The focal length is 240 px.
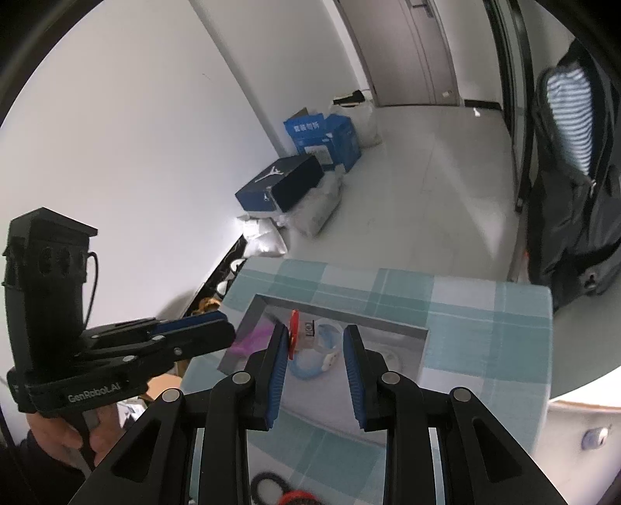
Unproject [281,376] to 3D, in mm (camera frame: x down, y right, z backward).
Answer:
(42, -14, -88)

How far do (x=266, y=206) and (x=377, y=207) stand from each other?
0.474 metres

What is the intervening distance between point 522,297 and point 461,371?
0.109m

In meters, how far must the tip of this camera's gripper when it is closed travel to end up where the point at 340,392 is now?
0.122

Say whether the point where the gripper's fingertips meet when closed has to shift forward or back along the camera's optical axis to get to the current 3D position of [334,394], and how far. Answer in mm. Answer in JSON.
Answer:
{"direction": "forward", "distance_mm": 86}

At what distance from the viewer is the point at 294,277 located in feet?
1.078

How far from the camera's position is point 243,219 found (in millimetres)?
1062

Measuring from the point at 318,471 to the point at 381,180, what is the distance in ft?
3.906

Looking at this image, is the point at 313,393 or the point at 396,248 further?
the point at 396,248

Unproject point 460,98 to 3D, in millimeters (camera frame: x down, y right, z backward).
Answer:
(-1477, 1236, -1394)

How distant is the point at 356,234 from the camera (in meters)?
0.950

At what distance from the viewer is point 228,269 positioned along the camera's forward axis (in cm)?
104.9

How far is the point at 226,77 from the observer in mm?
795

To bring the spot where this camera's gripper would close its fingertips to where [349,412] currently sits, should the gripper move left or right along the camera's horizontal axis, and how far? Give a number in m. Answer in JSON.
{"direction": "right", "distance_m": 0.030}

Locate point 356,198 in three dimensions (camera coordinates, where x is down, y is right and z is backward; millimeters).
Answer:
(-333, 184, -1087)

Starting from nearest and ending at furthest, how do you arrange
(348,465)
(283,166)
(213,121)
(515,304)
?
1. (348,465)
2. (515,304)
3. (213,121)
4. (283,166)

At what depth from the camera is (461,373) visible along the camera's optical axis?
179 millimetres

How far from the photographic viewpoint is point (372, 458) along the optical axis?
0.163 meters

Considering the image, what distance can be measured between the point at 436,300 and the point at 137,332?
0.279 metres

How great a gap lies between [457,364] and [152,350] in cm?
24.0

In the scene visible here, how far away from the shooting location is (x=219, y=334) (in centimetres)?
13.4

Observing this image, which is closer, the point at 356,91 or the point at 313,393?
the point at 313,393

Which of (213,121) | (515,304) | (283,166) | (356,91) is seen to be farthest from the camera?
(356,91)

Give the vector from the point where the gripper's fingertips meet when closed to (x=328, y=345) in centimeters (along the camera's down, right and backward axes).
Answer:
(4.4, 1.1, -11.6)

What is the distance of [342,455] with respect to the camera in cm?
17.5

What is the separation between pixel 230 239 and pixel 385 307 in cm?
97.5

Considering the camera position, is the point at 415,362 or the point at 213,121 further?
the point at 213,121
